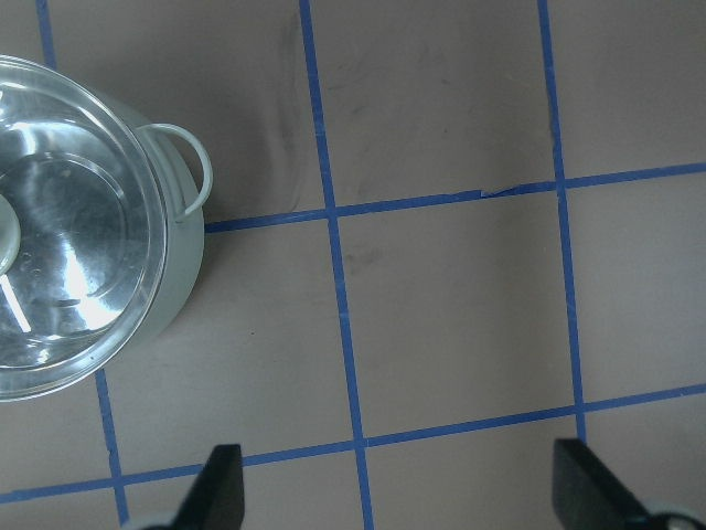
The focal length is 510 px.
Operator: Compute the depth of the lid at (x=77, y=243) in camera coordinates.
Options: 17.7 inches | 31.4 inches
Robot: 17.7 inches
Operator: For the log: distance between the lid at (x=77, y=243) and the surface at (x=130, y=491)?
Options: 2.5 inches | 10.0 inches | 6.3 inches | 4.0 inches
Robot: 10.0 inches
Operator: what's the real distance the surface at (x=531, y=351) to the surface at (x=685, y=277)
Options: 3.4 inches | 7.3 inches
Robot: 7.3 inches
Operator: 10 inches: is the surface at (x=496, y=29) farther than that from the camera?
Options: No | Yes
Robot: Yes
